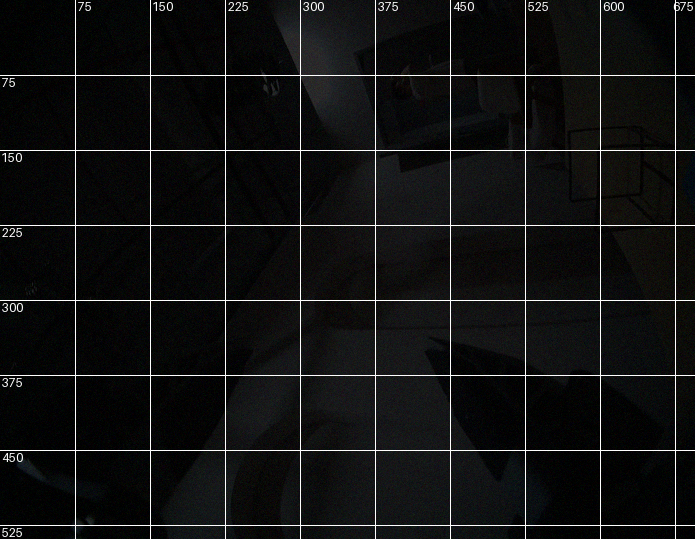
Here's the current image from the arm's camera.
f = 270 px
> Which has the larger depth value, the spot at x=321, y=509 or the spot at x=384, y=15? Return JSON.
{"answer": "spot at x=384, y=15"}
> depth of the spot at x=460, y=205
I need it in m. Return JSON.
{"answer_m": 2.14}
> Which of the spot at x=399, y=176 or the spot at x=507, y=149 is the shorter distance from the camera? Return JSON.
{"answer": "spot at x=507, y=149"}
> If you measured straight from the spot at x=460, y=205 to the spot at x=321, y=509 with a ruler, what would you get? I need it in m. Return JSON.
{"answer_m": 2.26}
